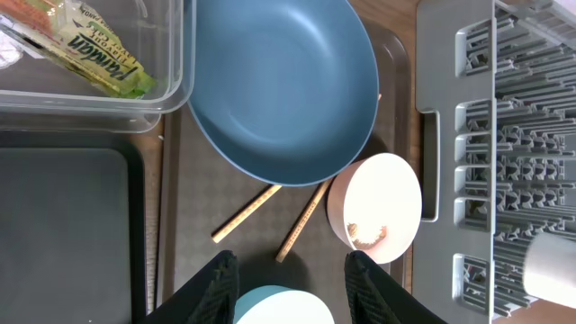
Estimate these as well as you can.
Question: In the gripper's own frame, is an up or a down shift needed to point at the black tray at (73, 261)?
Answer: The gripper should go down.

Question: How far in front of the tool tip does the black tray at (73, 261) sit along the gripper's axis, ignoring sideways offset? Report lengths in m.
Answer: It's 0.091 m.

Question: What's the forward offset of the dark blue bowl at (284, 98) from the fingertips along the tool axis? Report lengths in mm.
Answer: Estimated 235 mm.

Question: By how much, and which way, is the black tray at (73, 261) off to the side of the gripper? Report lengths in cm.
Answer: It comes to 16.2 cm left.

